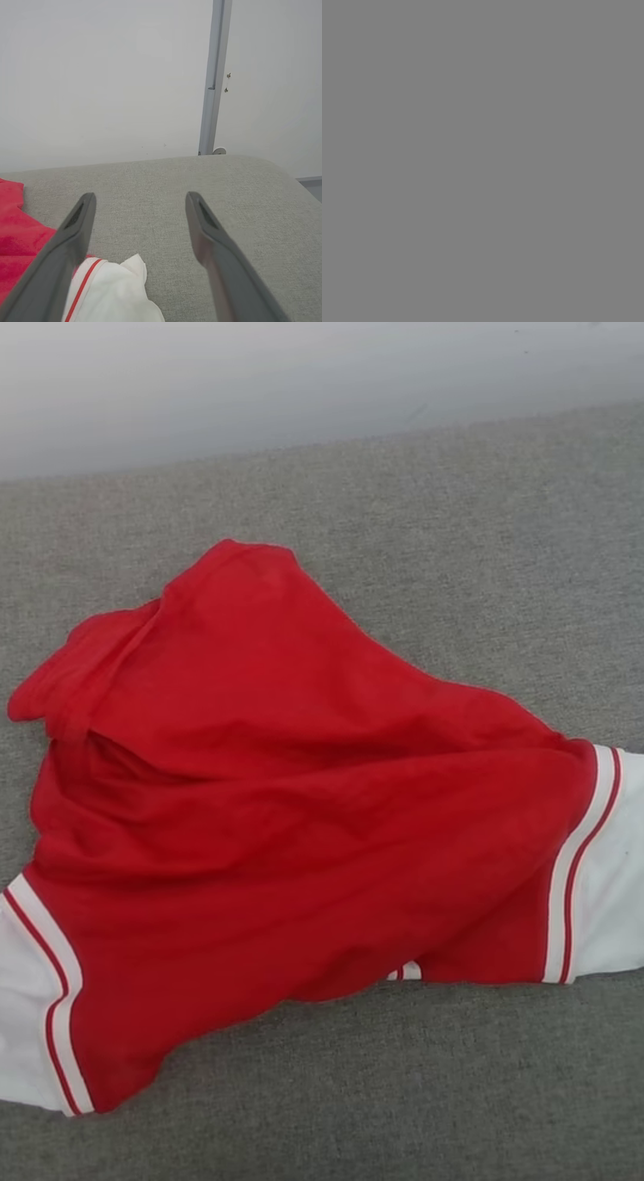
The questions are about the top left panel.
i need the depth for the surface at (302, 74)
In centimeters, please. ~68.9 cm
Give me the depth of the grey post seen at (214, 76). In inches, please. ~24.8 in
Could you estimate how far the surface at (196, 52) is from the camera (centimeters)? ~53.9 cm
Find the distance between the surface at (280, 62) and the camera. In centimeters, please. ~65.7 cm
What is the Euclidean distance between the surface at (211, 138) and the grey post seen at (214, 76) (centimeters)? ~19.1 cm
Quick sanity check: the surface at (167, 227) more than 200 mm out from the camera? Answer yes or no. Yes
